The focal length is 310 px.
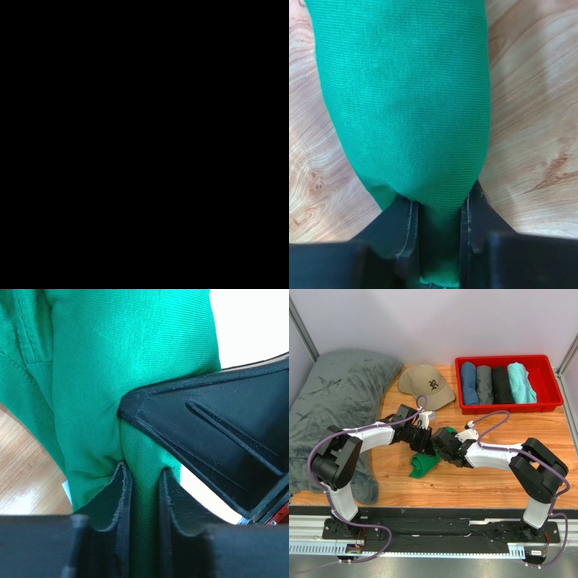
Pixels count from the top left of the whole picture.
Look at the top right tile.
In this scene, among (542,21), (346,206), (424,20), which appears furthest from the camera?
(346,206)

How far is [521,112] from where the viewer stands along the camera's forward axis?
0.14m

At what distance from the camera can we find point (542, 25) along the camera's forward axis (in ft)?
0.40

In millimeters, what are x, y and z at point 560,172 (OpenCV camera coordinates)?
(57, 13, 136)

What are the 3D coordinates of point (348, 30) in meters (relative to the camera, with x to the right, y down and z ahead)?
(-0.029, -0.039, 0.106)

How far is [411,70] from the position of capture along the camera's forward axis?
0.337 feet

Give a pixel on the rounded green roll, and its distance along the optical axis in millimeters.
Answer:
(404, 96), 104 millimeters

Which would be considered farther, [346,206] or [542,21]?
[346,206]

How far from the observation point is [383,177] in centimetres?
11.7

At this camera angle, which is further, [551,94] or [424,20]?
[551,94]

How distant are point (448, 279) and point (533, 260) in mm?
88

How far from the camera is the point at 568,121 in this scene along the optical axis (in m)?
0.13

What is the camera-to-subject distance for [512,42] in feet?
0.43

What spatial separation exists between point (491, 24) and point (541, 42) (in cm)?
2.3

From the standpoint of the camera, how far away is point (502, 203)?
15.8 centimetres

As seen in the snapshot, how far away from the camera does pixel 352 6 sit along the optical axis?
10.4 cm

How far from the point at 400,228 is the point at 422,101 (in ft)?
0.14

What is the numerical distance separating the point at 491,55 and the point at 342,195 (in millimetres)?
164
